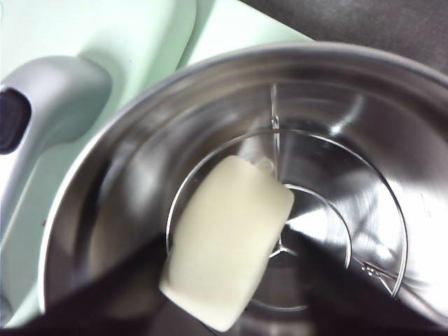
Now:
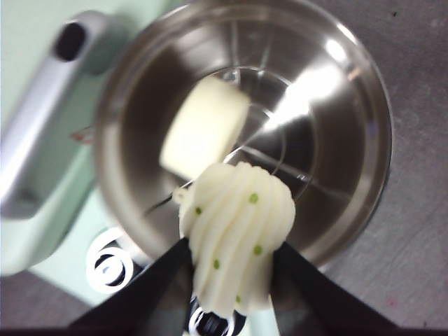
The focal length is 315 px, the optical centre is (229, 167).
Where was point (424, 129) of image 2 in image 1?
out of view
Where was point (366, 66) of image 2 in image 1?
out of view
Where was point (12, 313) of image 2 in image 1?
out of view
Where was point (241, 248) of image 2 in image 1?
out of view
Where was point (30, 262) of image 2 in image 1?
out of view
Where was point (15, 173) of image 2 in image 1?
out of view
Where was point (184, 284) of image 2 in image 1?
on the gripper
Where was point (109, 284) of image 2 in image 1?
out of view
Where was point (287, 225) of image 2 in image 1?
out of view
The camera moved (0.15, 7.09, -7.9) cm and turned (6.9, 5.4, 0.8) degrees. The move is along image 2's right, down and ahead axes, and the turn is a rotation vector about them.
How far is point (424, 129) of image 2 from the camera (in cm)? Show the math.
In image 1: out of view, so can't triangulate
Depth by eye ≈ 29.9 cm
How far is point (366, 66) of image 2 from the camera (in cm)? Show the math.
In image 1: out of view, so can't triangulate
Depth by eye ≈ 15.7 cm
